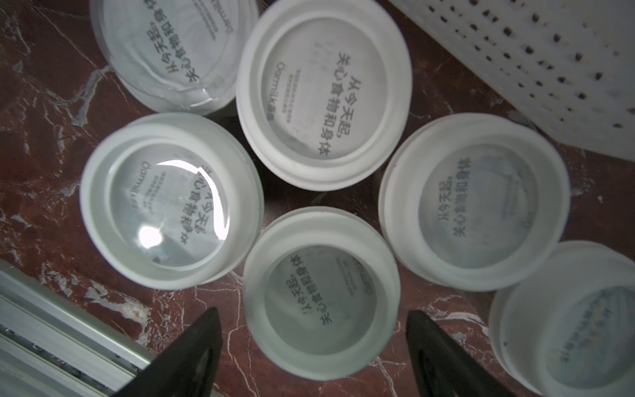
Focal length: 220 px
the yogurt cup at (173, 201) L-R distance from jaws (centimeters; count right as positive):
-6
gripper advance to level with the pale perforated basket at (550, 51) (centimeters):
4
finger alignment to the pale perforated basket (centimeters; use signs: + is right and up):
(+9, +10)
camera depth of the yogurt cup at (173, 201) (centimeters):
10
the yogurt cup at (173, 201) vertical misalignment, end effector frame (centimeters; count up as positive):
+4
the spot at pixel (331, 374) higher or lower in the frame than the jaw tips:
lower
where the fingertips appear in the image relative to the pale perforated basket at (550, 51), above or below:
below
